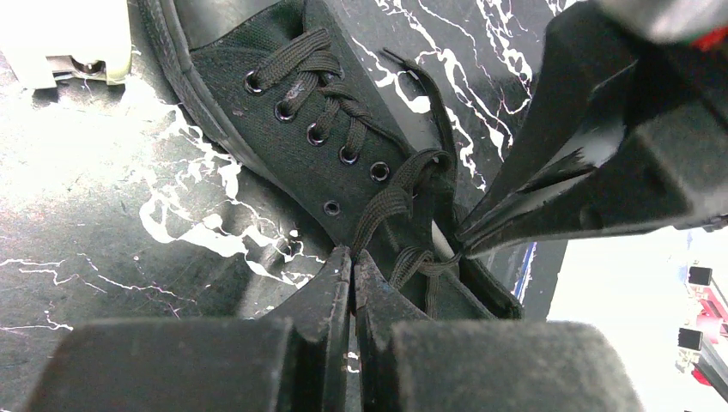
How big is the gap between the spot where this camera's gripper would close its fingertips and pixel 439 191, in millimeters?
54

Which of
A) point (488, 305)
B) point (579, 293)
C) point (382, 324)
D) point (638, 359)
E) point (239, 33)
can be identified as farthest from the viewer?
point (638, 359)

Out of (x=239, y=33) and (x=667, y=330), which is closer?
(x=239, y=33)

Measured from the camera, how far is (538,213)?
13.4 centimetres

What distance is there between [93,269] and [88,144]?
0.171ft

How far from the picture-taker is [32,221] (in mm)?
141

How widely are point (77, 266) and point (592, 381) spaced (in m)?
0.179

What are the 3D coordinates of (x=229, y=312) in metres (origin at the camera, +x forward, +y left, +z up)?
(0.184, 0.063, -0.051)

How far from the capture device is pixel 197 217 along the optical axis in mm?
175

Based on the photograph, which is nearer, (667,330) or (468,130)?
(468,130)

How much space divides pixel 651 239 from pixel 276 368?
0.634 m

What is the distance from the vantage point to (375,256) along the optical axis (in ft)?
0.567

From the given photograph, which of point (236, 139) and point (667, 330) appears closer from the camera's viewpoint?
point (236, 139)

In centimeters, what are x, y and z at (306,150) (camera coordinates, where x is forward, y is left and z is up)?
(16.1, 2.2, 2.6)

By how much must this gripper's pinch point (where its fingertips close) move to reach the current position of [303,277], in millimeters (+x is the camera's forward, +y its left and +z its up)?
(57, 28, -20)

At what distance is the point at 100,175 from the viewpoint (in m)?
0.154

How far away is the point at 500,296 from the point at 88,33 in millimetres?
219

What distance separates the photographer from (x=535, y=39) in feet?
1.130

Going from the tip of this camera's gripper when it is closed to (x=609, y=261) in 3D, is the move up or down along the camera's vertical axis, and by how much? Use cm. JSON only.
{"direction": "down", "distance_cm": 4.3}

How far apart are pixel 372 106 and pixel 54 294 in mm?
158

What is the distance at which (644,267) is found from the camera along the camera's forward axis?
495 mm

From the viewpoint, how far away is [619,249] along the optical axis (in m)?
0.447

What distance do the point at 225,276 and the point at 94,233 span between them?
0.191 ft

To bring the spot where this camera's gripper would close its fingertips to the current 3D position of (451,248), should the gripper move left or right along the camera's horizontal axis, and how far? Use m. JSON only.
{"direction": "right", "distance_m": 0.050}

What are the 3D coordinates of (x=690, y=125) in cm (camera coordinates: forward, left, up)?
(7.3, -6.7, 1.7)

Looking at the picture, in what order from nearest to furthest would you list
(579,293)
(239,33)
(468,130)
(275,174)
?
1. (239,33)
2. (275,174)
3. (468,130)
4. (579,293)

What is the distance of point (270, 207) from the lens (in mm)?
196
